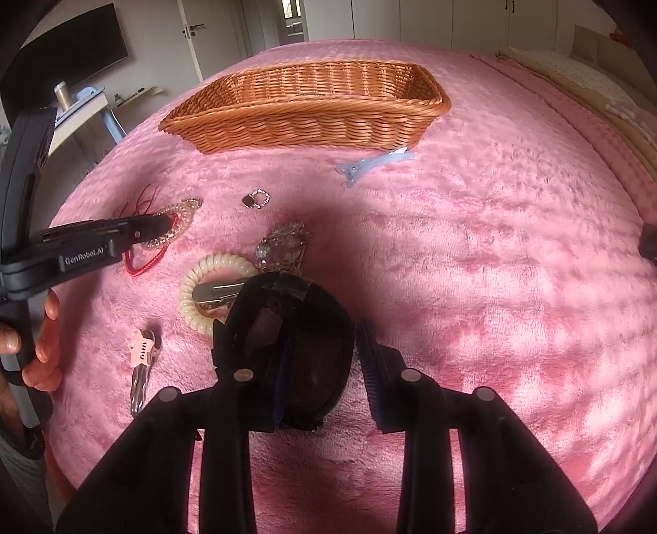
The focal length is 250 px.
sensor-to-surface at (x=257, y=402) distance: 6.6 cm
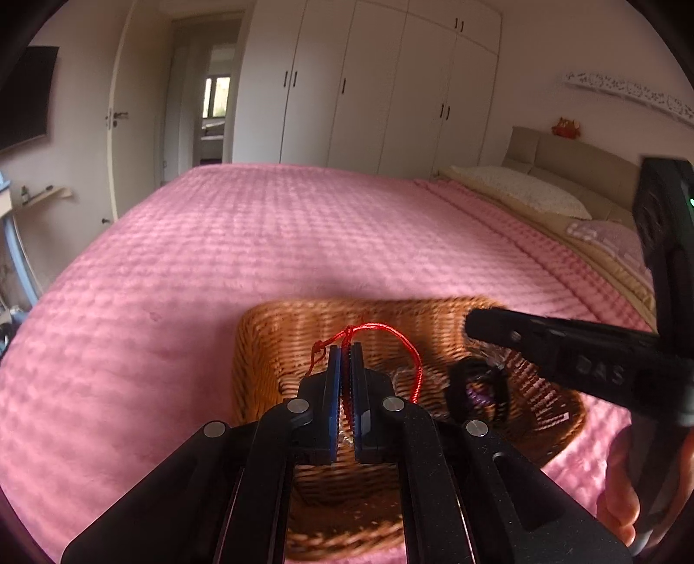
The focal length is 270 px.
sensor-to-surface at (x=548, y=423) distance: 18.1 cm
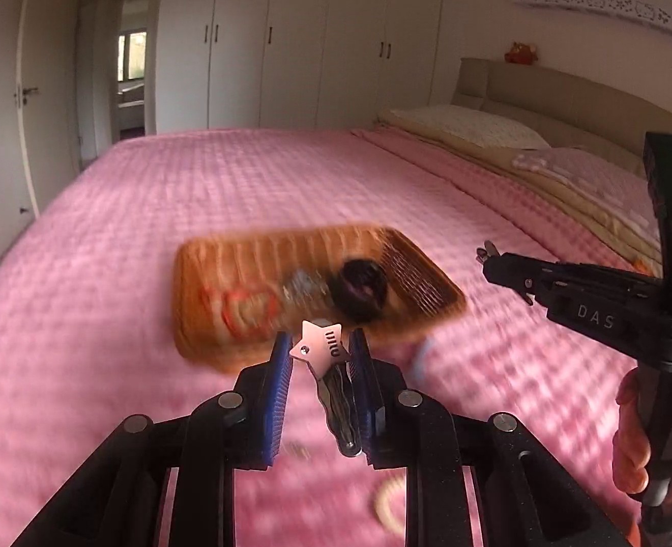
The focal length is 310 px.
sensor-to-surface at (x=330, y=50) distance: 180.2 cm
